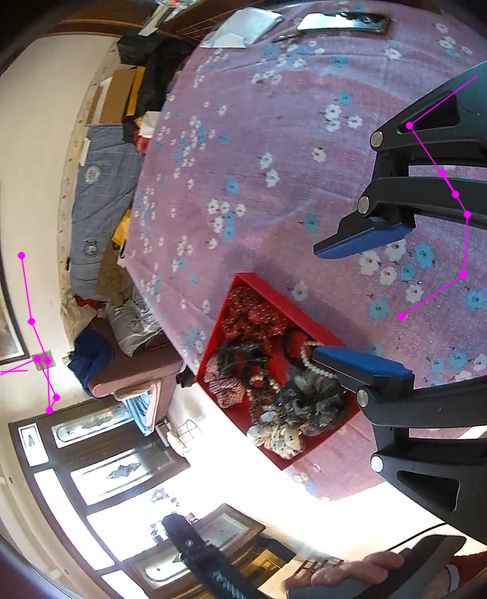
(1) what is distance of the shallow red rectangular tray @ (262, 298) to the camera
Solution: ~1.0ft.
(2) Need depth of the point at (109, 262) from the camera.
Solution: ~4.8ft.
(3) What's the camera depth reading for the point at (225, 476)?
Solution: ~6.9ft.
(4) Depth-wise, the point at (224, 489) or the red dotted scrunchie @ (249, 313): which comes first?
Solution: The red dotted scrunchie @ (249, 313).
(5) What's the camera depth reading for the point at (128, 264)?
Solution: ~2.1ft.
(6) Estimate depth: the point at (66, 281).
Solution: ~5.1ft.
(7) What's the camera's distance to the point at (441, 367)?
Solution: ~0.6ft.
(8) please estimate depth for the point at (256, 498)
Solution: ~5.9ft.
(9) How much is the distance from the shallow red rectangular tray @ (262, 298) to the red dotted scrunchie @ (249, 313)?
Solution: ~0.1ft.
